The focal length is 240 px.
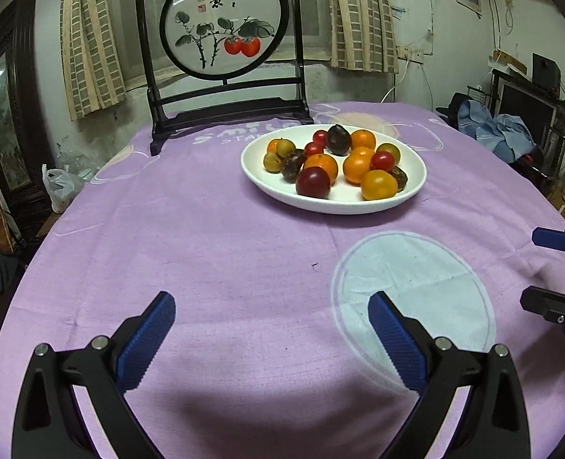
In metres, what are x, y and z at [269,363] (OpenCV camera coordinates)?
(-0.008, 0.090, 0.143)

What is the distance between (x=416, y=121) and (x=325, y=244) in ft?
1.602

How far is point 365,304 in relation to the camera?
175 millimetres

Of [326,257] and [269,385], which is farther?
[326,257]

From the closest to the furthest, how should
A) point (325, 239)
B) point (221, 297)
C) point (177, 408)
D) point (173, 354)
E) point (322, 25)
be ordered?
1. point (177, 408)
2. point (173, 354)
3. point (221, 297)
4. point (325, 239)
5. point (322, 25)

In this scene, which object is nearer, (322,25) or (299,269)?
(299,269)

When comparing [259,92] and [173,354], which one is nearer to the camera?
[173,354]

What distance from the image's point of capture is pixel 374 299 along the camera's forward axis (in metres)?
0.105

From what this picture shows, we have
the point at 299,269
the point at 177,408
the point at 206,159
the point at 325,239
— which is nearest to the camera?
the point at 177,408

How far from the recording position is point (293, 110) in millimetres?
501

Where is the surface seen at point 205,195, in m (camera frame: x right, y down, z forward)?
(-0.098, -0.043, 0.295)

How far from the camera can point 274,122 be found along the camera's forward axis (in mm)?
502

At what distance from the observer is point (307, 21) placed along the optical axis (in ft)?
2.696

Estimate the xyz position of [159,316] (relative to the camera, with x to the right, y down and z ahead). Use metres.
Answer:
(-0.052, 0.037, 0.087)

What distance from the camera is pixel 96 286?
184mm

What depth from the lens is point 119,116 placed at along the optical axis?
0.916 metres

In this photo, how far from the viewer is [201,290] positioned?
18.9cm

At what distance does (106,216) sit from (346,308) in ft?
1.032

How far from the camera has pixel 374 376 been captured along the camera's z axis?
130 mm

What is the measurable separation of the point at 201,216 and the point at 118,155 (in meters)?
0.357

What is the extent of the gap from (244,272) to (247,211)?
0.086 meters

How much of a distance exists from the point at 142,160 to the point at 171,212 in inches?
8.87

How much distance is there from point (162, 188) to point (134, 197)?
46 millimetres
